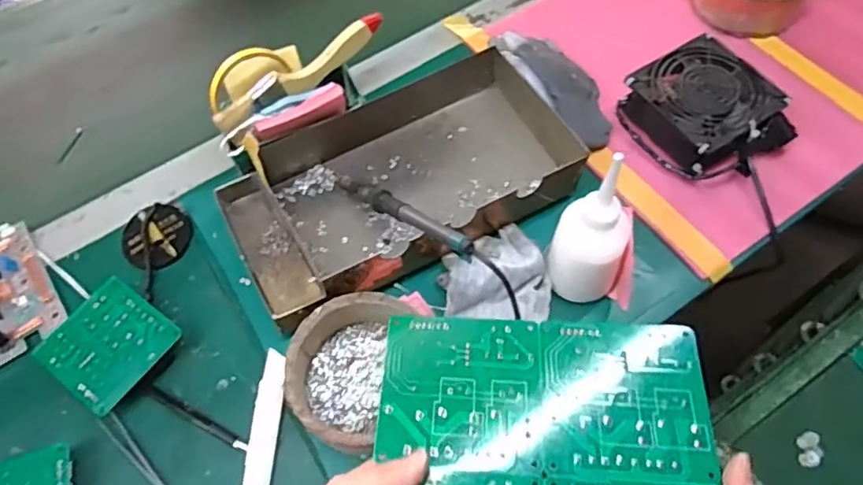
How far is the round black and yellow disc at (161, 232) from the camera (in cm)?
59.0
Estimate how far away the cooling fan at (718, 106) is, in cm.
61.3
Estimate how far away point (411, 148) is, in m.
0.55
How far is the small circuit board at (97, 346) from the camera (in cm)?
53.1
